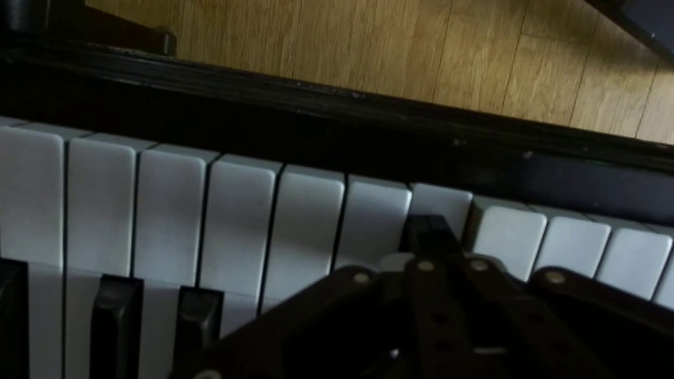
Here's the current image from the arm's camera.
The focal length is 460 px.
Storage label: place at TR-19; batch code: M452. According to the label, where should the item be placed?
The item should be placed at TR-19.

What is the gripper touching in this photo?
A white piano key

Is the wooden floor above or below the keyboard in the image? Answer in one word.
Above

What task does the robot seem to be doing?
Pressing a piano key

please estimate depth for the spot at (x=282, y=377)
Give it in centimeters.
I'd estimate 8.7 cm.

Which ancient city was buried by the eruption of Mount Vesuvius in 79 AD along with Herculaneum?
Pompeii was buried along with Herculaneum by the eruption.

